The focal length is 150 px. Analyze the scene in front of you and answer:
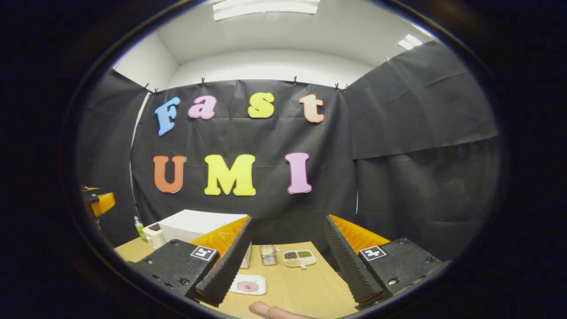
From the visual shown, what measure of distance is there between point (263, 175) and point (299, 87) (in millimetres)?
853

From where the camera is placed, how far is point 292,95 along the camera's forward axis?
1.012 meters

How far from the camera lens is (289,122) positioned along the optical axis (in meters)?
0.957

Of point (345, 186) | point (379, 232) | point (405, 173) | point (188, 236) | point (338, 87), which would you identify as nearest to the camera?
point (188, 236)

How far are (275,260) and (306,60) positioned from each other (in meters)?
1.949

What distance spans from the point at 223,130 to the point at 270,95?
45.9cm

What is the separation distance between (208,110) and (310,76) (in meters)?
1.002

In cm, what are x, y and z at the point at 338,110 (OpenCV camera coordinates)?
(44.7, -48.3, 103.5)

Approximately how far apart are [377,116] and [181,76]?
6.000 feet

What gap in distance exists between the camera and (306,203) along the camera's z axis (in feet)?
3.075

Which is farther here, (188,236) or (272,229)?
(272,229)

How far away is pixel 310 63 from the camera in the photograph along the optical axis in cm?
117.6

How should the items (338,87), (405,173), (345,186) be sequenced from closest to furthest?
(405,173) < (345,186) < (338,87)

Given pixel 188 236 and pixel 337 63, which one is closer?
pixel 188 236

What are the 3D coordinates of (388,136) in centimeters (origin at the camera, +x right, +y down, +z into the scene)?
(63.1, -18.0, 67.6)

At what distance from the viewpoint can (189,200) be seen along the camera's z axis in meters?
0.806

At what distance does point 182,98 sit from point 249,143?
2.523ft

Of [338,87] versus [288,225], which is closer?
[288,225]

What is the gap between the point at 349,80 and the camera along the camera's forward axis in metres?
1.221

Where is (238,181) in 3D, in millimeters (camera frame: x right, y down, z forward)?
(-290, 138, 879)

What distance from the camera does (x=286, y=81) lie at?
1012mm

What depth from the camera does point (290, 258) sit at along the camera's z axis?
0.585 m

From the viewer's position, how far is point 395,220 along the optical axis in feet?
1.913
